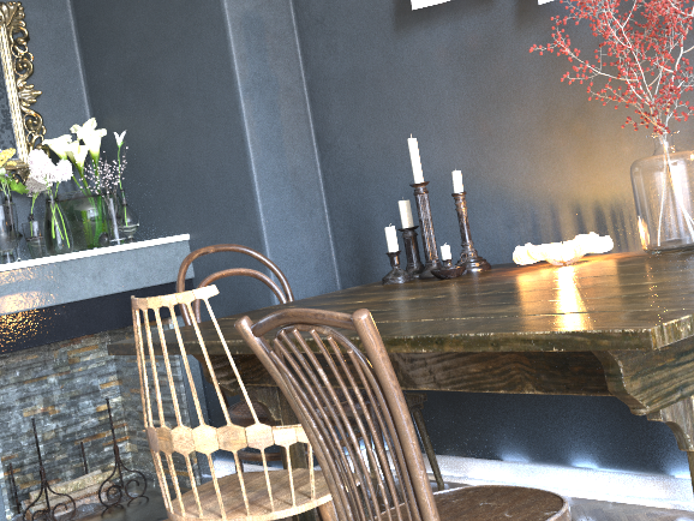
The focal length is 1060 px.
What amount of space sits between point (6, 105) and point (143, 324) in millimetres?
1049

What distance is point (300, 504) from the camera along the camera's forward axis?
2.20 m

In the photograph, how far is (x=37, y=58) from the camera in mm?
4408

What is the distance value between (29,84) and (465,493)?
307 centimetres

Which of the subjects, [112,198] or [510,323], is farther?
[112,198]

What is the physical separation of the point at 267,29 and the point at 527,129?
1.14m

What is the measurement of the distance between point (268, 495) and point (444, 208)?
4.65 ft

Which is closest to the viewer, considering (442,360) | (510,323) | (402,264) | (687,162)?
(510,323)

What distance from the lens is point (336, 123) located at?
3.80 meters

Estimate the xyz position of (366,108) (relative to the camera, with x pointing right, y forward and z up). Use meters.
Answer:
(0.07, 3.67, 0.52)

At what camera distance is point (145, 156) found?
425 centimetres

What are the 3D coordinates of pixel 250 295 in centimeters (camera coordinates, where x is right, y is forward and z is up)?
(-35, 385, -13)

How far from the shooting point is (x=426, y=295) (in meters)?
2.52

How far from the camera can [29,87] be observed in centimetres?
433

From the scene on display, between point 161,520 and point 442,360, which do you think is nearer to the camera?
point 442,360

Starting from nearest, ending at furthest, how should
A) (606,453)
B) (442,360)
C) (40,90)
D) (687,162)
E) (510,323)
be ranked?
(510,323) < (442,360) < (687,162) < (606,453) < (40,90)

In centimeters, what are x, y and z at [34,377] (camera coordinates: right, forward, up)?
(-125, 426, -47)

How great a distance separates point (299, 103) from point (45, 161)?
3.21 ft

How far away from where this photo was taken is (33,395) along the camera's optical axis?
167 inches

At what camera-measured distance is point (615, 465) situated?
10.2 feet

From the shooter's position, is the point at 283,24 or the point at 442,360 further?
the point at 283,24

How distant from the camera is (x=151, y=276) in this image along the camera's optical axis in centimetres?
400

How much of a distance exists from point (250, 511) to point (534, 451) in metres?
1.40
